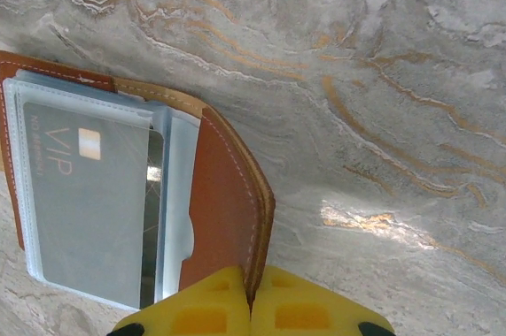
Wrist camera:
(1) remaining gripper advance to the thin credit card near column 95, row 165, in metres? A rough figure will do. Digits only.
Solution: 0.05
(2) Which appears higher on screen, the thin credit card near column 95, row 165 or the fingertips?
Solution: the thin credit card near column 95, row 165
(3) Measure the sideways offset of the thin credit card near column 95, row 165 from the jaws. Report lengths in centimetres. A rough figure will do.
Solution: left: 6
